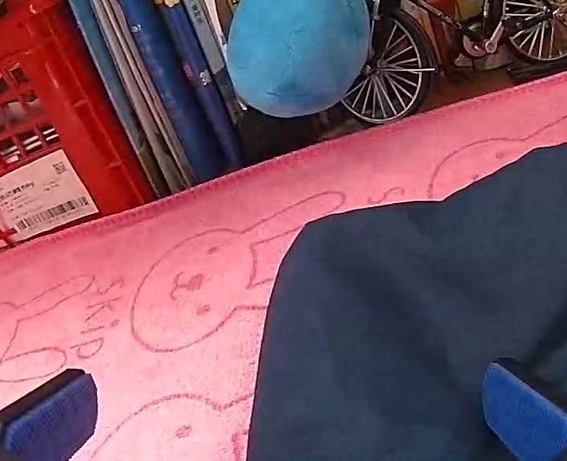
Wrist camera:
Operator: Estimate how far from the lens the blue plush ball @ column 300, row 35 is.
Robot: ~24.9 cm.
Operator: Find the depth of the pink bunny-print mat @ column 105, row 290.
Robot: ~27.3 cm.
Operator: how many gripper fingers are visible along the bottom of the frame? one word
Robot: Two
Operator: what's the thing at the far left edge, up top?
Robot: It's a red plastic crate with a white barcode label on it.
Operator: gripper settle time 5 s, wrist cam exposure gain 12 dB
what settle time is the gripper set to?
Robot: The gripper settle time is 5 s.
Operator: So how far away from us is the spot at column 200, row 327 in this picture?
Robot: ~22.4 cm.
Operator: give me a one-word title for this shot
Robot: Tabletop
